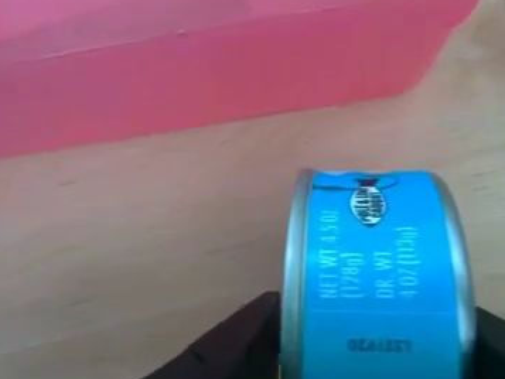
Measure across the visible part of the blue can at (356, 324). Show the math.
Physical size ~ 3.4 cm
Endpoints: (282, 324), (474, 324)
Apparent size = 474 - 282 = 192 px
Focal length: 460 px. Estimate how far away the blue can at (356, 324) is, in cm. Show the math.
Distance = focal length * physical size / apparent size = 460 * 3.4 / 192 = 8.1 cm
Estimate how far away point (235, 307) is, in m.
0.17
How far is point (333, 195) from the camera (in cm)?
9.8
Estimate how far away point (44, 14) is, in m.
0.20
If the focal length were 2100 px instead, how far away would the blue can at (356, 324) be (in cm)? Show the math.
Distance = focal length * physical size / apparent size = 2100 * 3.4 / 192 = 37.2 cm
